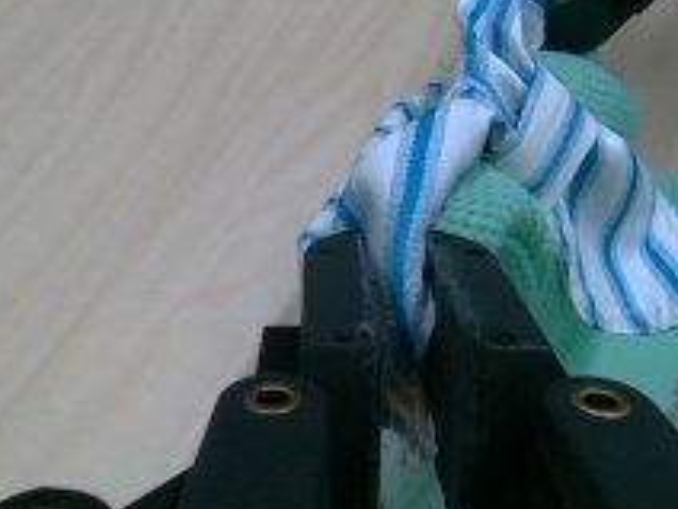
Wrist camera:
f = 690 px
Q1. what is distance of the point at column 59, row 398 to the camera
No need to be exact. Tell me briefly.
A1. Roughly 22 cm from the viewpoint.

Q2. For the point at column 583, row 347 and the point at column 65, row 14, whose distance to the camera is larger? Tell me briefly.
A2. the point at column 65, row 14

Q3. Pick the farther one: the point at column 30, row 212 or the point at column 465, row 228. Answer in a sentence.
A3. It's the point at column 30, row 212.

Q4. What's the distance to the point at column 87, row 68 from the camera position? No need to be exact. Tell me briefly.
A4. About 32 cm from the camera.

Q5. How much is the distance from the point at column 583, row 347 to the point at column 30, row 212? No need to be exact. Tell me briefly.
A5. 21 cm or so.

Q6. Tell me the distance from the camera to the point at column 71, row 398. No need to be exact. Tell me briefly.
A6. Maybe 22 cm.

